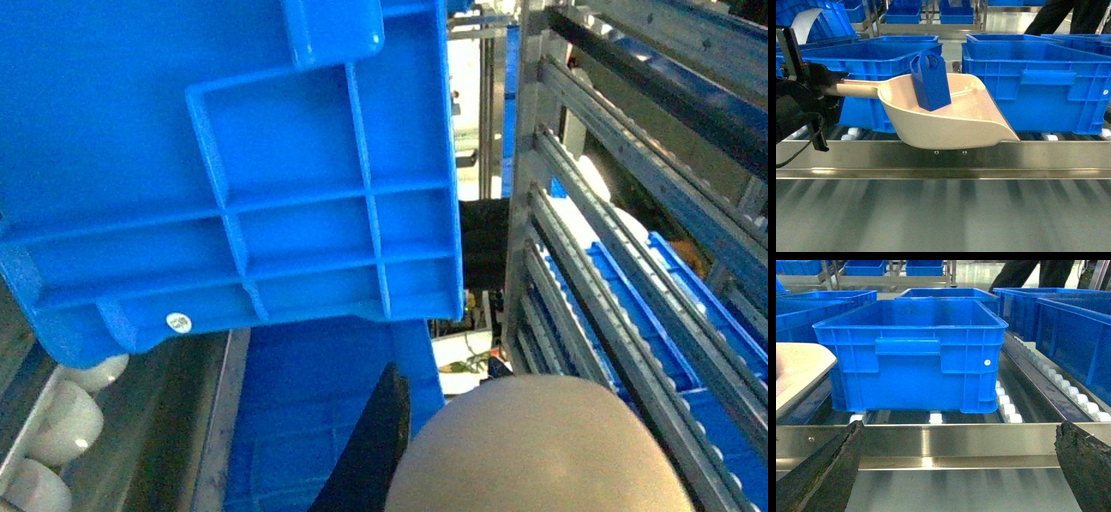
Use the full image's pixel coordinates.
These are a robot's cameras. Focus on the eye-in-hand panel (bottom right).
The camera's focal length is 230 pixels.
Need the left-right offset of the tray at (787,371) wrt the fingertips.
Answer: In the left-right direction, the tray at (787,371) is displaced from the claw by 9.6 inches left.
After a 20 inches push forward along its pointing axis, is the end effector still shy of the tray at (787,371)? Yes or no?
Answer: No
